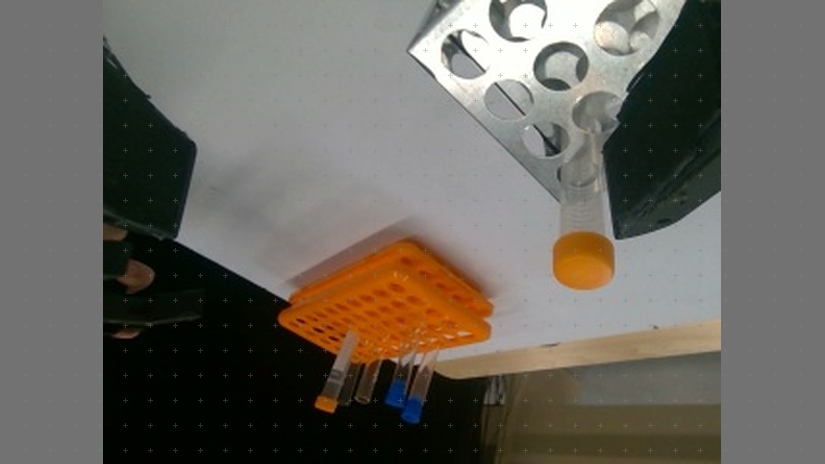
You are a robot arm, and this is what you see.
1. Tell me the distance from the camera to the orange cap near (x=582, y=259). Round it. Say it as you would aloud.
fourteen centimetres
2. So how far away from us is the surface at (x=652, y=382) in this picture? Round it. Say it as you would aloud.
one hundred eighty centimetres
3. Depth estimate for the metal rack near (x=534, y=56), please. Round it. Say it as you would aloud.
fourteen centimetres
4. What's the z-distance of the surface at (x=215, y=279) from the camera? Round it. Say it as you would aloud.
one hundred four centimetres
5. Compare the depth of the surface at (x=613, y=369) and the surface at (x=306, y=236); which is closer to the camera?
the surface at (x=306, y=236)
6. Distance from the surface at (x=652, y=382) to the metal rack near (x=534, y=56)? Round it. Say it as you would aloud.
two hundred nine centimetres
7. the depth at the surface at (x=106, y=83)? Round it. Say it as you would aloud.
eight centimetres
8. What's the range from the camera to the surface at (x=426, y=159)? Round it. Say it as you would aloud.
thirty centimetres
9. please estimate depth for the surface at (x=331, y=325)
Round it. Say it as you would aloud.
forty-seven centimetres
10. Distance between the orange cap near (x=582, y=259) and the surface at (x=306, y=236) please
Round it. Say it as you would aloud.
thirty-four centimetres
